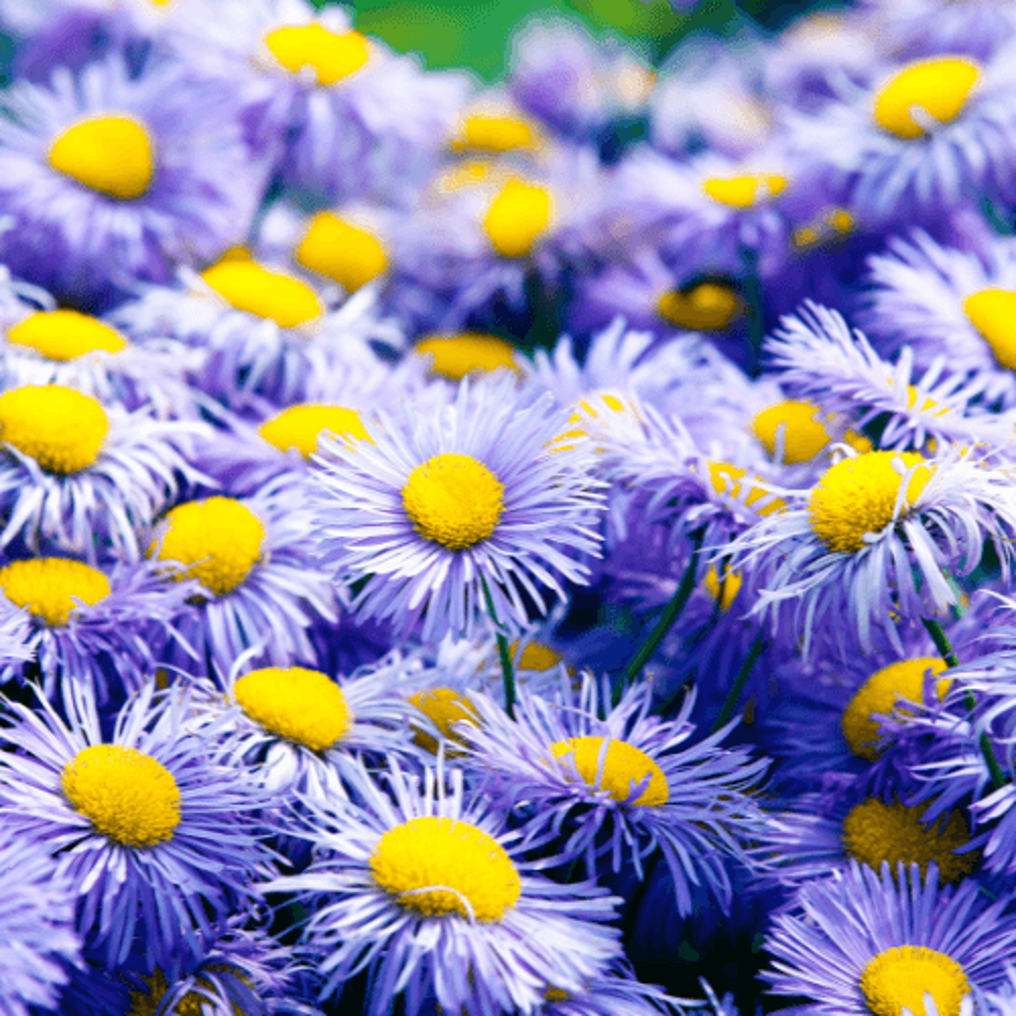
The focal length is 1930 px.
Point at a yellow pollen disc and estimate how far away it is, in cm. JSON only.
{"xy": [446, 870], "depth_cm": 20.2}
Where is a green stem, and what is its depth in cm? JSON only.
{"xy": [968, 700], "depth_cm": 22.6}
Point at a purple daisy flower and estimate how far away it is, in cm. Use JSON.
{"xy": [458, 511], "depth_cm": 22.4}
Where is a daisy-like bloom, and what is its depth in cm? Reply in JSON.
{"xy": [618, 785], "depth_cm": 21.7}
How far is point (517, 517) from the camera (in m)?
0.227
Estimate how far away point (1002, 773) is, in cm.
21.8
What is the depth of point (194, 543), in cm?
24.9
